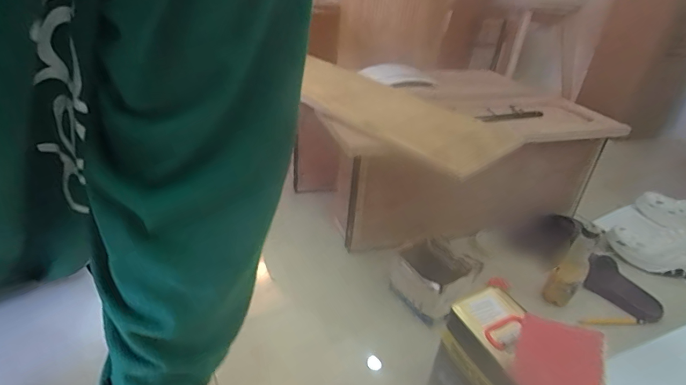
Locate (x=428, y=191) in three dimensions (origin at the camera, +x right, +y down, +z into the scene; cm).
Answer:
(16.5, -0.3, 78.9)

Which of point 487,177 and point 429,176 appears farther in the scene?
point 487,177

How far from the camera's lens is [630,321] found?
84.5 cm

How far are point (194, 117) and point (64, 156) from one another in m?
0.151

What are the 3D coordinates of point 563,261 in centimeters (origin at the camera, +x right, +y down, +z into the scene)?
(44.3, 13.8, 82.2)

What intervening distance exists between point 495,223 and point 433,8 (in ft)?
2.405

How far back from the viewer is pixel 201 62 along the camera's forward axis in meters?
0.208

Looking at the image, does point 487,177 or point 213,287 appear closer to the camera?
point 213,287

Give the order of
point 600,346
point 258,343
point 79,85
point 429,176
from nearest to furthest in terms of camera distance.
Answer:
point 79,85, point 600,346, point 258,343, point 429,176

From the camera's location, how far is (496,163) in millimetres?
1069

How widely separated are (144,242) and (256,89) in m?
0.110

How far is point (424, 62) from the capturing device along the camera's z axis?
4.566ft

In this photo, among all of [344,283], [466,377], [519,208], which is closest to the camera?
[466,377]

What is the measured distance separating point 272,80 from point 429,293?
604 mm

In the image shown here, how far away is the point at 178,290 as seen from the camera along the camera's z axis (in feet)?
0.821

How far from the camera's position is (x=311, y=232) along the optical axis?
0.993 meters

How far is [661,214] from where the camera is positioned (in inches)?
46.74

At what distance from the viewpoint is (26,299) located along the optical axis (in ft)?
1.464

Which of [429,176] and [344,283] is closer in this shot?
[429,176]

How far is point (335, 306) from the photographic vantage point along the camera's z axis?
917 millimetres

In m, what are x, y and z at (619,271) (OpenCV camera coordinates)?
(0.645, 0.185, 0.957)

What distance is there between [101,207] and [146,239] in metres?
0.035

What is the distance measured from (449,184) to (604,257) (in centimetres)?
51.3
